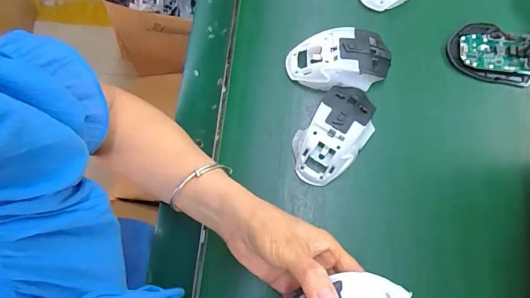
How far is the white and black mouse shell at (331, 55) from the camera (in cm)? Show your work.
Opposite edges: (285, 58), (390, 60)
True size: about 12.3 cm
Size in the image = sqrt((390 - 285)^2 + (60 - 58)^2) = 105 px
Focal length: about 360 px
Depth = focal length * true size / size in the image = 360 * 12.3 / 105 = 42.2 cm
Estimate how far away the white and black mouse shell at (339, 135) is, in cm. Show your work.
Opposite edges: (365, 93), (299, 178)
True size: about 11.7 cm
Size in the image = sqrt((365 - 299)^2 + (178 - 93)^2) = 108 px
Depth = focal length * true size / size in the image = 360 * 11.7 / 108 = 39.0 cm
